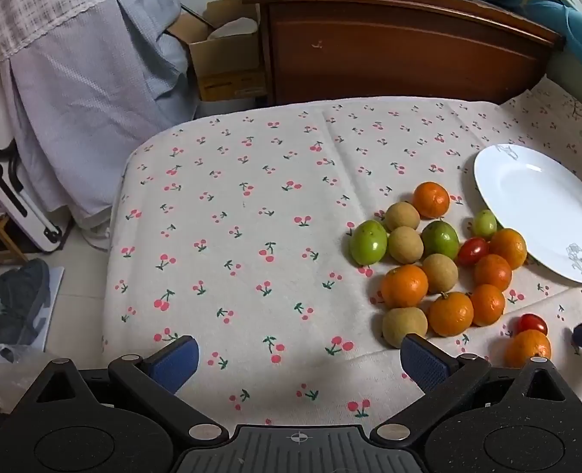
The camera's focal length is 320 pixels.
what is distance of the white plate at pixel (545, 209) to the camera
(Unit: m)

roughly 0.270 metres

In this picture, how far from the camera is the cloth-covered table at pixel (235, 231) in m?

roughly 0.266 metres

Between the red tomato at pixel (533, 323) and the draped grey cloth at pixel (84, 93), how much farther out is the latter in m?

roughly 0.251 metres

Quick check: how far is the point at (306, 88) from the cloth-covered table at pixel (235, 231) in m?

roughly 0.290 metres

